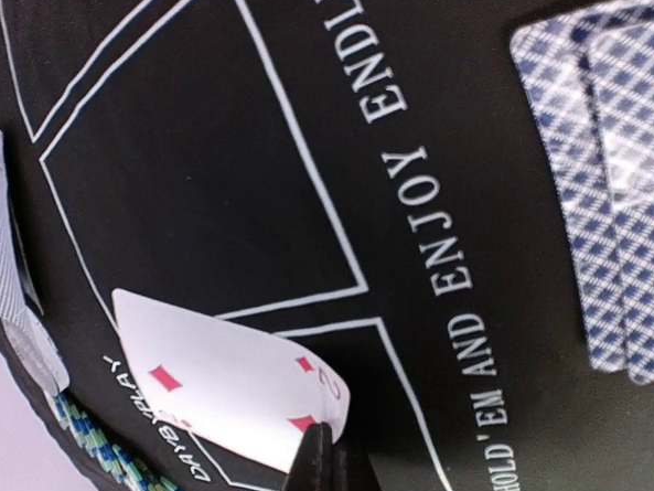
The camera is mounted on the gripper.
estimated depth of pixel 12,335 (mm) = 165
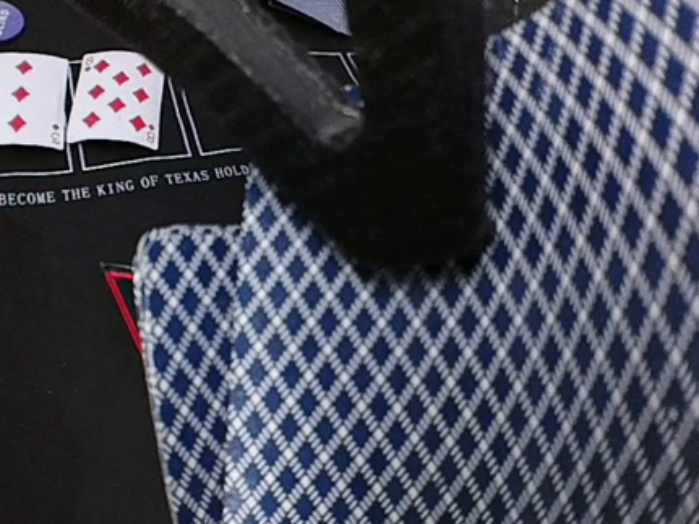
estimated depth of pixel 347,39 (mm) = 459
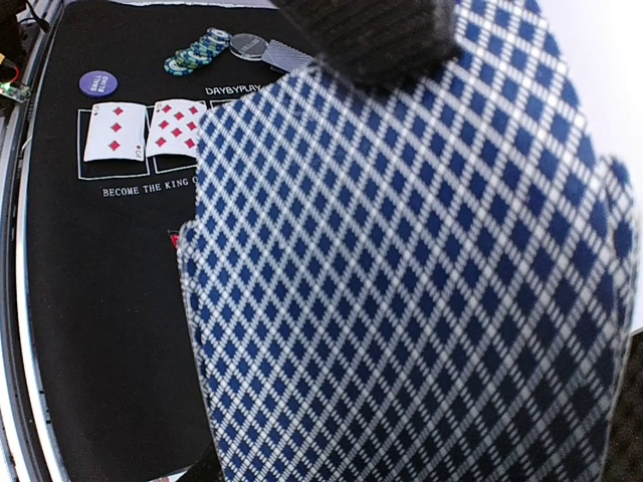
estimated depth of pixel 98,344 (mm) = 207
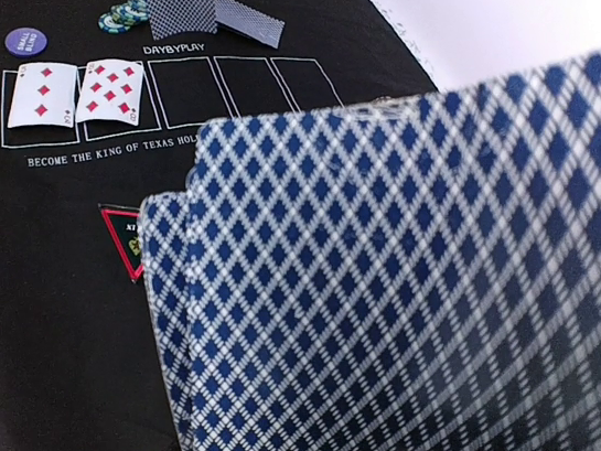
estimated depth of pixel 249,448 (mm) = 53
